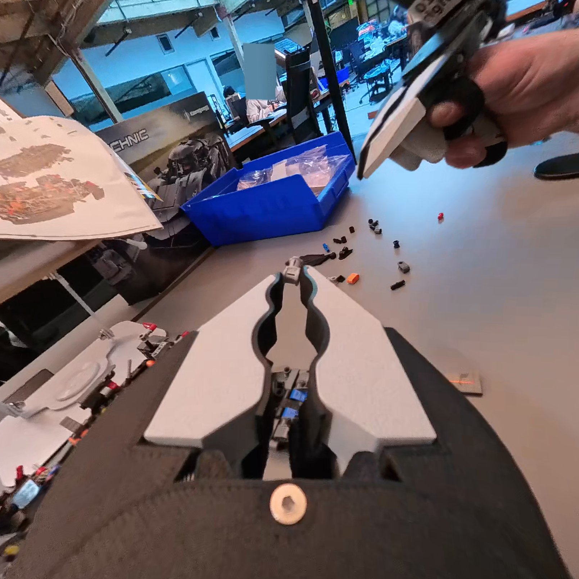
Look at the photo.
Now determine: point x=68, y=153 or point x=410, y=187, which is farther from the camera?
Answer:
Point x=410, y=187, I'd say.
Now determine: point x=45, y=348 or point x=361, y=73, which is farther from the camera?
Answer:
Point x=361, y=73, I'd say.
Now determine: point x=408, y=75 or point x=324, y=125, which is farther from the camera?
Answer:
Point x=324, y=125, I'd say.
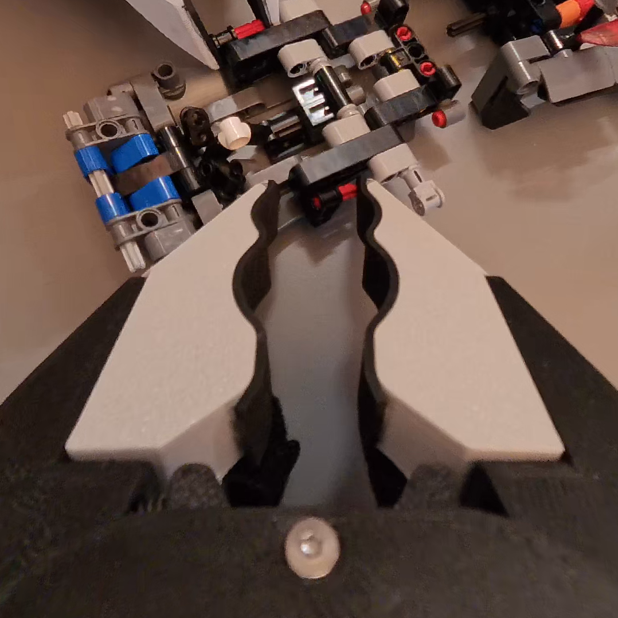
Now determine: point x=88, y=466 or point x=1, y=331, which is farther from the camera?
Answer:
Point x=1, y=331, I'd say.
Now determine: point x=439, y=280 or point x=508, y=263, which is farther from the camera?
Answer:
Point x=508, y=263, I'd say.
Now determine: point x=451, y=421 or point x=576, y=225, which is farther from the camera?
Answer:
Point x=576, y=225, I'd say.
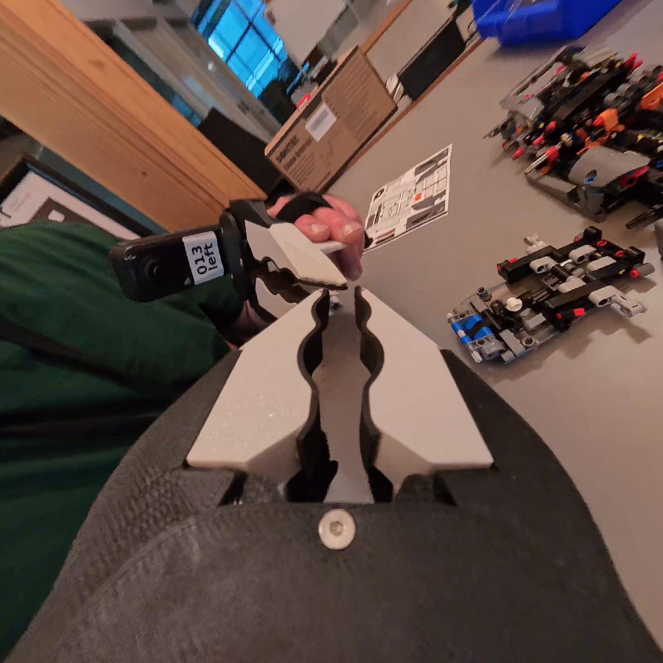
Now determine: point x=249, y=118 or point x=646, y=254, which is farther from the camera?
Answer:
Point x=249, y=118, I'd say.
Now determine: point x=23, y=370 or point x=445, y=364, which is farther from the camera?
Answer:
Point x=23, y=370, I'd say.
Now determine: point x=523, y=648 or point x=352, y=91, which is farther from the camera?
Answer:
Point x=352, y=91, I'd say.
